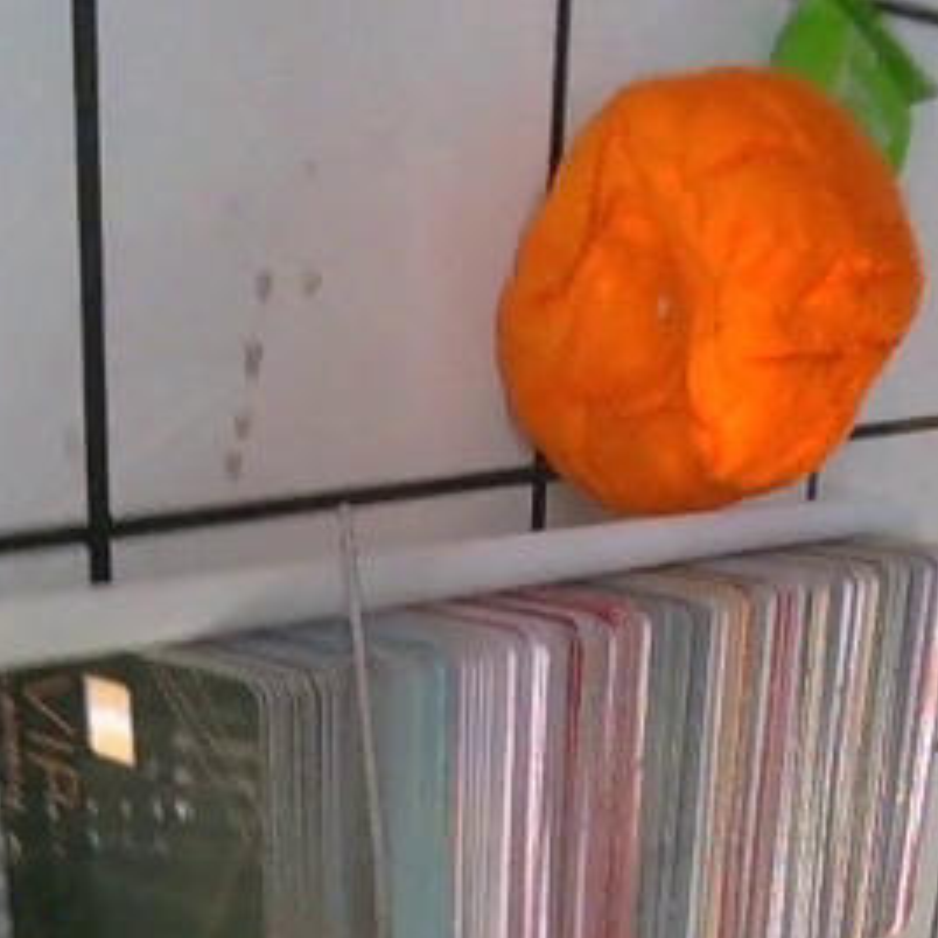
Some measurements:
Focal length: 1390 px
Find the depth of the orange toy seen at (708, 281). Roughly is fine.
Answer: 22 cm or so.
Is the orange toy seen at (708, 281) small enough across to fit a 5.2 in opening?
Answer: Yes.
